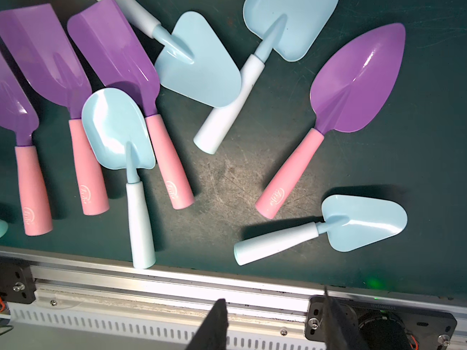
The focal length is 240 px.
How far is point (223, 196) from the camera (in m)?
0.297
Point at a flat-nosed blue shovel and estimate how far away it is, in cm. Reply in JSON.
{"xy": [362, 220], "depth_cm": 28.1}
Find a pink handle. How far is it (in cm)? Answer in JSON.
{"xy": [283, 183], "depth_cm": 25.7}
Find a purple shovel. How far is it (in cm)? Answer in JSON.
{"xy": [352, 86], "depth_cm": 24.4}
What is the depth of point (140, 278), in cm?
34.8
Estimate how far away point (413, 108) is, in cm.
25.3
